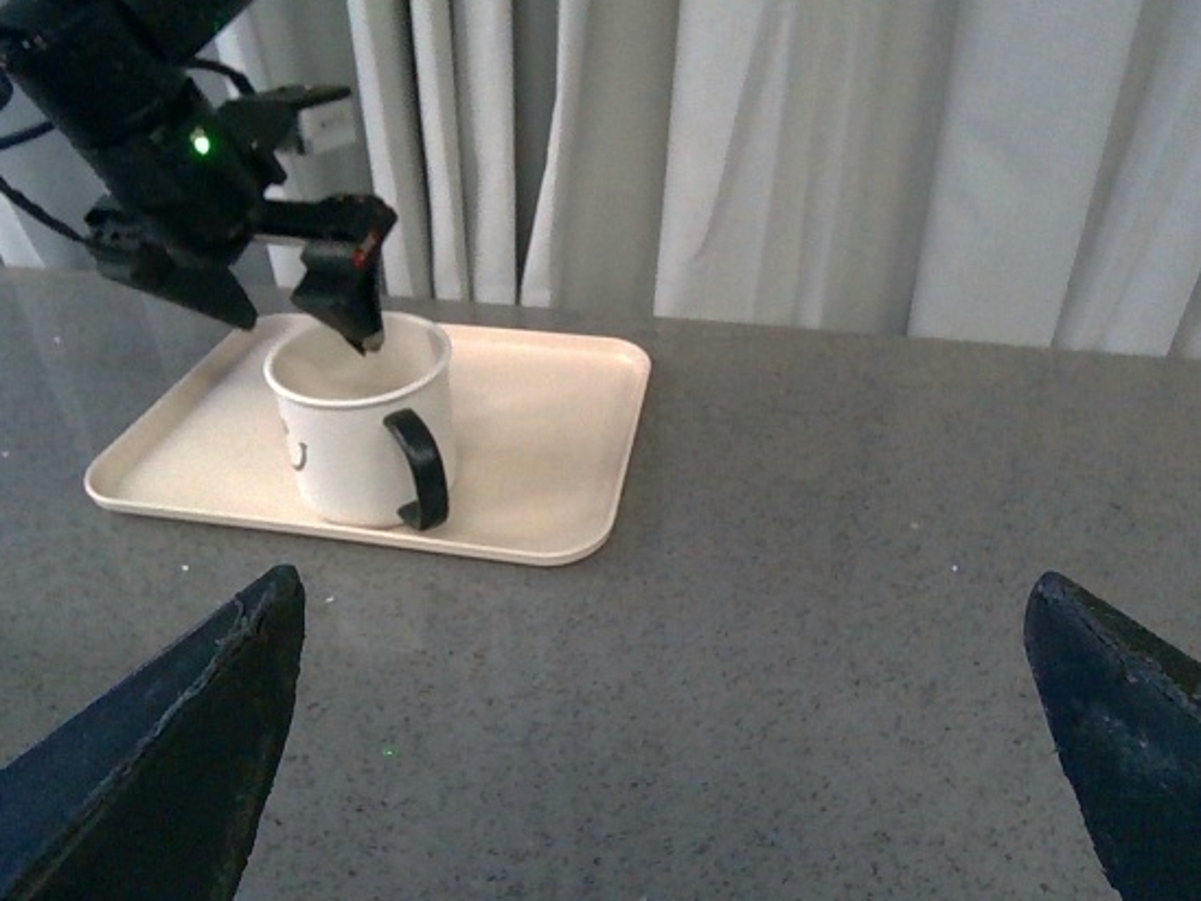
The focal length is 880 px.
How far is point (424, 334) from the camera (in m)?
0.480
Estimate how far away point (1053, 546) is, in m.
0.455
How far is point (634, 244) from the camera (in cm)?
67.1
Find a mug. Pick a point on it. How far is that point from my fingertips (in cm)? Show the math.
Where the fingertips would meet: pixel (663, 596), depth ~ 10.0 cm
Mug: pixel (367, 417), depth ~ 42.2 cm
Forward = object depth - fingertip depth = 42.2 - 10.0 = 32.2 cm
Right of the fingertips ~ -11.8 cm
Down from the fingertips ~ -1.4 cm
Total distance = sqrt(forward**2 + right**2 + down**2) = sqrt(32.2**2 + (-11.8)**2 + (-1.4)**2) = 34.3 cm
